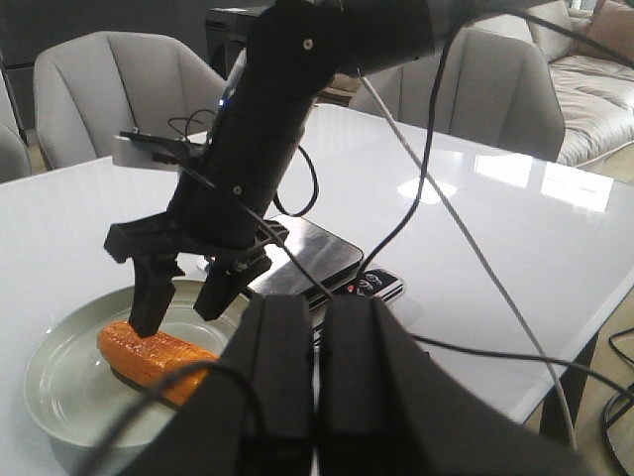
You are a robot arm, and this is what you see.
[INFO] depth at pixel (606, 246): 0.622 m
[INFO] pixel (490, 384) depth (from camera): 0.424 m
[INFO] nearer the camera, pixel (24, 279) or pixel (366, 311): Pixel (366, 311)
[INFO] pixel (433, 141) depth (from camera): 0.967 m
[INFO] pixel (544, 370) camera distance: 0.438 m
[INFO] spatial distance pixel (24, 279) to pixel (606, 246): 0.707 m
[INFO] pixel (77, 39) distance from lens: 1.152 m
